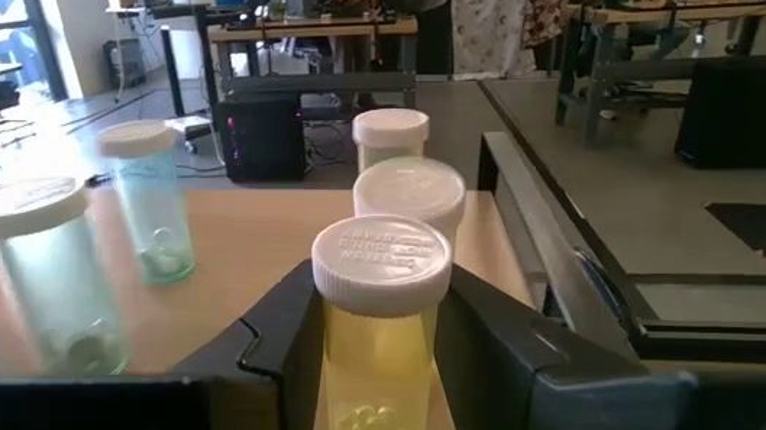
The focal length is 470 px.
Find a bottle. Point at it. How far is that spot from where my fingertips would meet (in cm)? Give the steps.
Where the fingertips would meet: at (381, 276), depth ≈ 10.9 cm
Bottle: at (135, 142), depth ≈ 16.4 cm
Forward = object depth - fingertip depth = 16.4 - 10.9 = 5.5 cm
Right of the fingertips ≈ -8.1 cm
Down from the fingertips ≈ -3.7 cm
Straight-line distance = √(forward² + right² + down²) = √(5.5² + (-8.1)² + (-3.7)²) = 10.5 cm
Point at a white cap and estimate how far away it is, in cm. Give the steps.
Location: (380, 254)
Opposite edges: (313, 266), (451, 266)
Apparent size = 451 - 313 = 138 px
Physical size ≈ 2.4 cm
Depth = focal length × physical size / apparent size = 470 × 2.4 / 138 = 8.2 cm
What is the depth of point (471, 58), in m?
4.569
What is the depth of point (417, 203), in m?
0.147
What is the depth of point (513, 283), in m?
0.178
